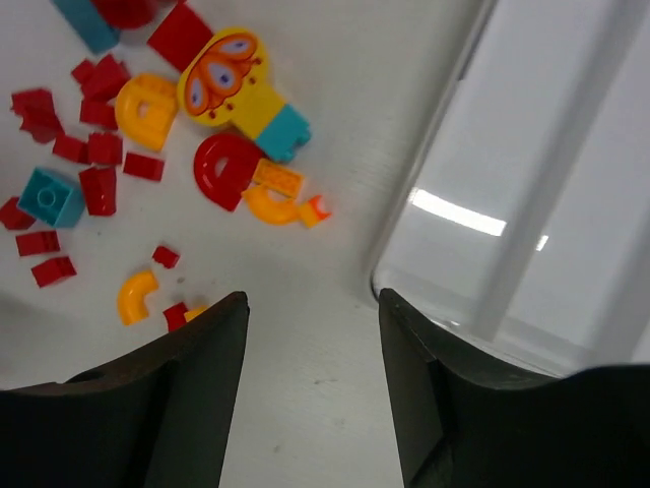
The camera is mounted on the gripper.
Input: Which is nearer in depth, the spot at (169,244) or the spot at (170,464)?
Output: the spot at (170,464)
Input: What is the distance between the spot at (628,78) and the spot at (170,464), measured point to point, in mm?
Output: about 325 millimeters
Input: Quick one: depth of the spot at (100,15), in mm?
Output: about 248 millimeters
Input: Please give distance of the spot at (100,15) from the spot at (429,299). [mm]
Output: about 279 millimeters
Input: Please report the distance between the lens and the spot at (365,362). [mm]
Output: about 287 millimeters
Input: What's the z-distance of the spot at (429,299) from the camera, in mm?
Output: about 273 millimeters
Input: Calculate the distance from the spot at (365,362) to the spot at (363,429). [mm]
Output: about 50 millimeters
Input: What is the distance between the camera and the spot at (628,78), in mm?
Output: about 256 millimeters
